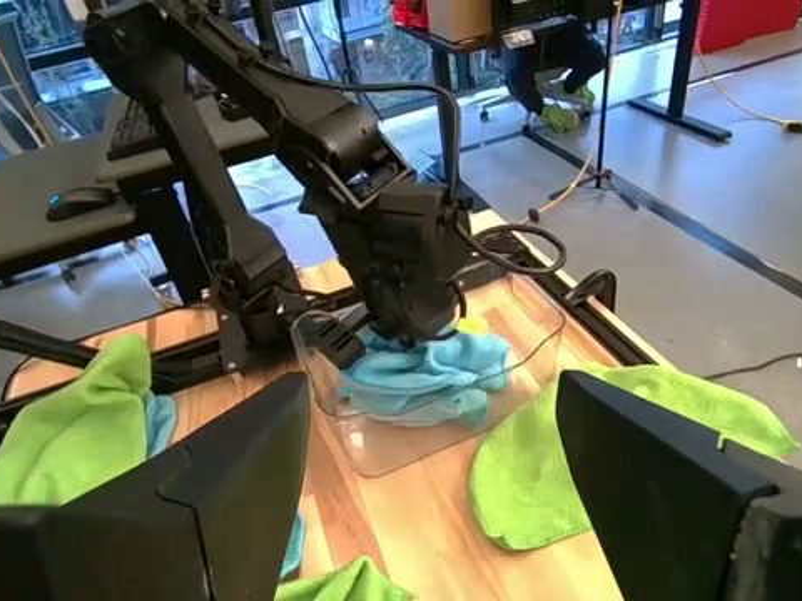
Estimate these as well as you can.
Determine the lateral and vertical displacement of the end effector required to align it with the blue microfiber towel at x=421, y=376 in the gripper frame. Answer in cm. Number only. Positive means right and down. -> 1.9, 19.1
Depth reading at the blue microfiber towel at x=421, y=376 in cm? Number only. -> 51.0
